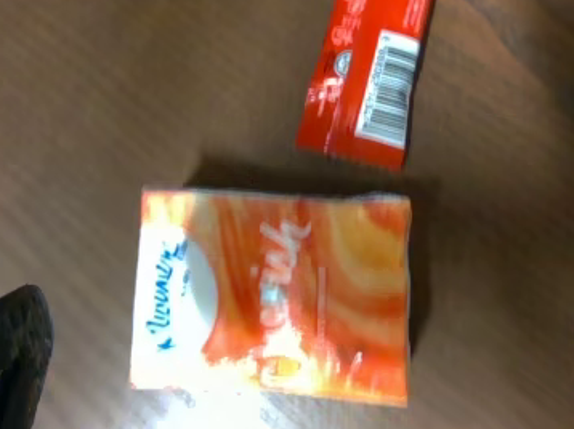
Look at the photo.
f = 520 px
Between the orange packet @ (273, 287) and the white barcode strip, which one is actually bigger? the orange packet
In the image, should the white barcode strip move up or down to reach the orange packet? down
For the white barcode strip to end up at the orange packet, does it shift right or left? left
